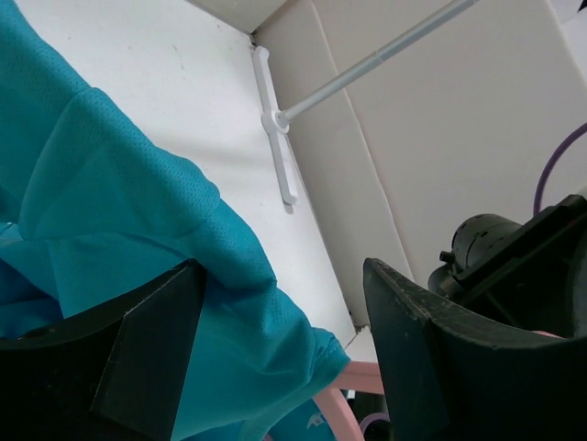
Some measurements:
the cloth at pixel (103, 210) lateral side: Left.
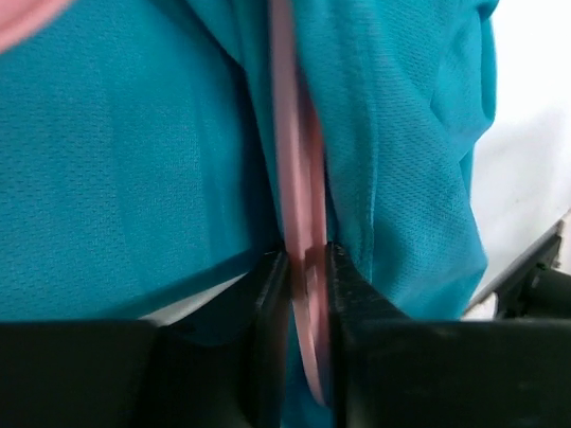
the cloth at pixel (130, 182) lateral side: Left.
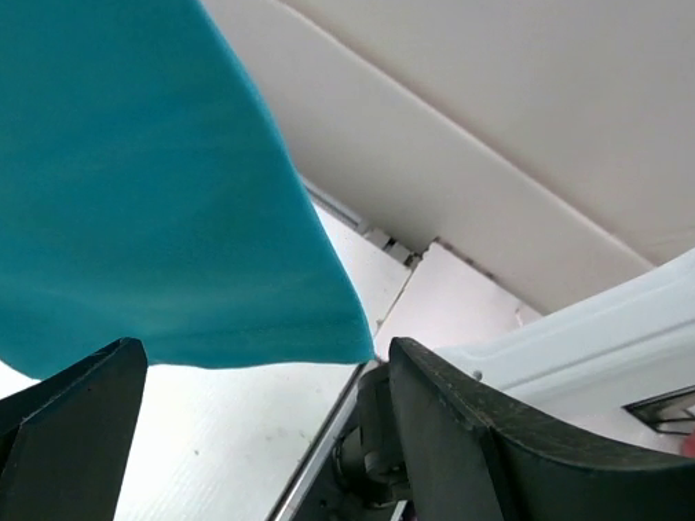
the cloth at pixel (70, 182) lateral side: Left.
